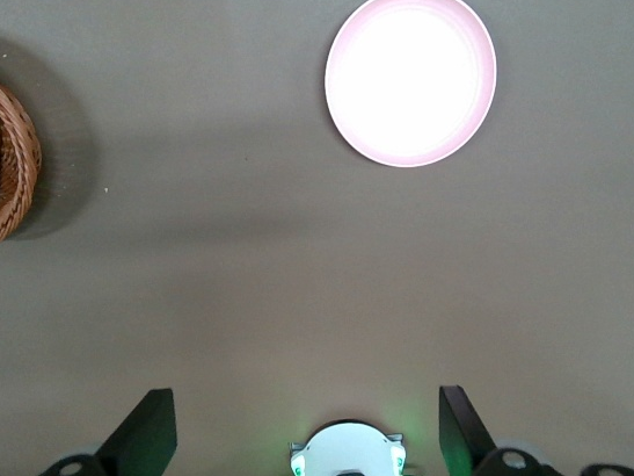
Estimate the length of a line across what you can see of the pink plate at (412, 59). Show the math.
Physical size ≈ 19.5 cm
Edge pixels: (326, 77), (495, 77)
Apparent size = 495 − 326 = 169 px
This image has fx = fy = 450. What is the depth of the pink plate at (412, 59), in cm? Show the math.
Distance from the camera = focal length × physical size ÷ apparent size = 450 × 19.5 ÷ 169 = 51.9 cm
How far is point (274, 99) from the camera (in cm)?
53.3
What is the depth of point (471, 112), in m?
0.53
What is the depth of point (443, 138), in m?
0.54
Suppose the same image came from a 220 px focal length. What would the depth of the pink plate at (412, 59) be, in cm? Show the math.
Distance from the camera = focal length × physical size ÷ apparent size = 220 × 19.5 ÷ 169 = 25.4 cm
